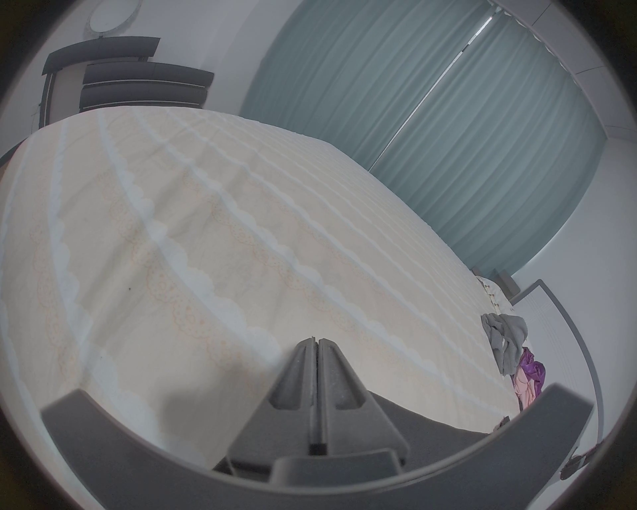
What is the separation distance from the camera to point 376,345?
141 millimetres

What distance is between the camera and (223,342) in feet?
0.275

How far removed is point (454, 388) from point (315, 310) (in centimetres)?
22.3

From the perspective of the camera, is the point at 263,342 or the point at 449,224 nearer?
the point at 263,342

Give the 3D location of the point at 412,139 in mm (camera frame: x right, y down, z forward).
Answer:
(735, -904, 1078)

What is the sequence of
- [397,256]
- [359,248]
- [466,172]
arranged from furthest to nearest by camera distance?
[466,172]
[397,256]
[359,248]

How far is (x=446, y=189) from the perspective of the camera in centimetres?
113.2

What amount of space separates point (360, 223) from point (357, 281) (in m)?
0.149

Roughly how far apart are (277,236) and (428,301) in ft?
0.864

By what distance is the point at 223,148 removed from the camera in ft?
0.734

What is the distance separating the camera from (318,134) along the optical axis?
1.357 meters

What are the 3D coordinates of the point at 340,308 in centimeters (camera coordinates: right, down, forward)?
(2.0, 4.8, 14.9)

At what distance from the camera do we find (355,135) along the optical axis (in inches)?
49.01

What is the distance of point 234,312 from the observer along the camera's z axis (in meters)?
0.099

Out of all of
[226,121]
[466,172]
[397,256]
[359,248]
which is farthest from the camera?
[466,172]

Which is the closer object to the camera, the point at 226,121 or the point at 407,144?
the point at 226,121

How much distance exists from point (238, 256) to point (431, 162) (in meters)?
1.543

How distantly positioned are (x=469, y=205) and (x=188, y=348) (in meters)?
1.720

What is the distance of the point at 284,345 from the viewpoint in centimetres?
10.2

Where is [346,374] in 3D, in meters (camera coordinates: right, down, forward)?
(0.013, 0.052, 0.066)

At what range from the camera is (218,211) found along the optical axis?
0.141 metres

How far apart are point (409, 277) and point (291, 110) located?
1.827 meters

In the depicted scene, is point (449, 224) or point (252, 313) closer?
point (252, 313)
